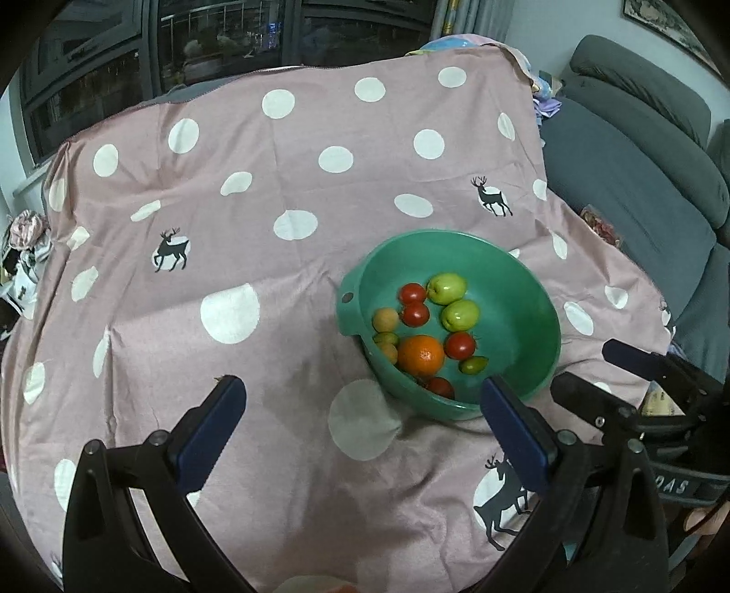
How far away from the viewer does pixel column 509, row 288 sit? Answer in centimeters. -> 29.9 cm
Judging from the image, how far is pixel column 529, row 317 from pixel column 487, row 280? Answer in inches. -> 2.7 in
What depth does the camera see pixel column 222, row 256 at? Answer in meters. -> 0.346 m
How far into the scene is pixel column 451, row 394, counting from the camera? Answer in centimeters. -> 24.4 cm
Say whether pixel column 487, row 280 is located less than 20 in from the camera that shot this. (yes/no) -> yes
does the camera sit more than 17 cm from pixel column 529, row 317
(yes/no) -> yes
